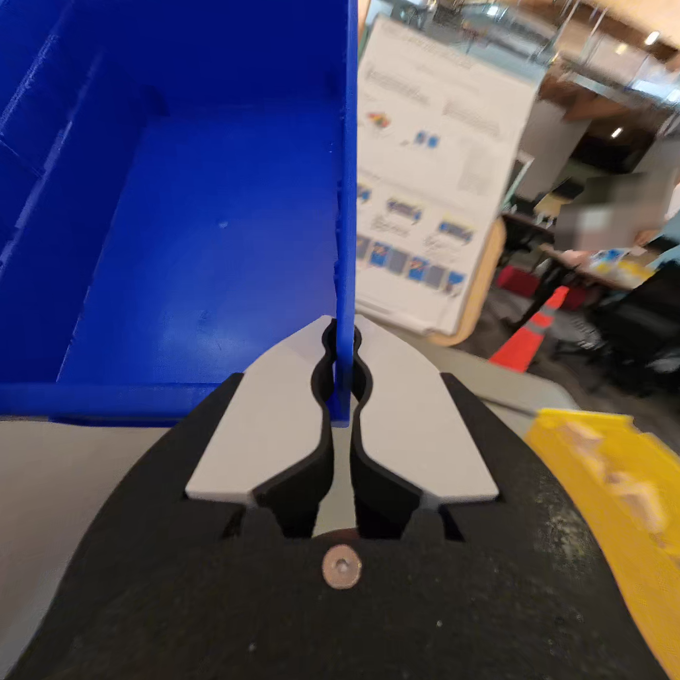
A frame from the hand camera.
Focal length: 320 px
the spot at (x=176, y=100) or the spot at (x=322, y=353) farther away - The spot at (x=176, y=100).
point-to-point distance the spot at (x=169, y=508)–the spot at (x=497, y=220) - 0.589 metres.
distance from the spot at (x=469, y=141) to the spot at (x=597, y=327) - 2.645 metres.
